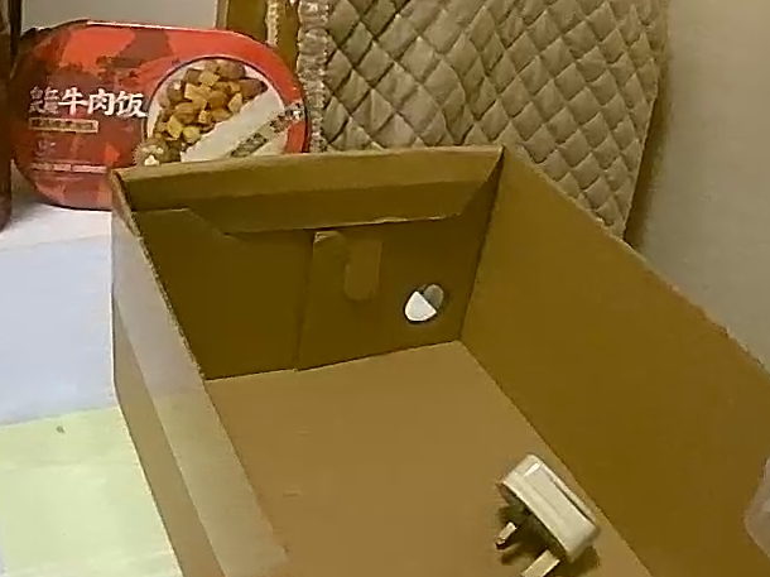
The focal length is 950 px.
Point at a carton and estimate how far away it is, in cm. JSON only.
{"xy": [327, 445], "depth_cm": 48.0}
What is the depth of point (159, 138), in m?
0.611
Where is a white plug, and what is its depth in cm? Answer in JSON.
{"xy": [538, 508], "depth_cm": 41.0}
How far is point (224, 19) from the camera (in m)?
0.705
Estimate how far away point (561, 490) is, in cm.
41.5
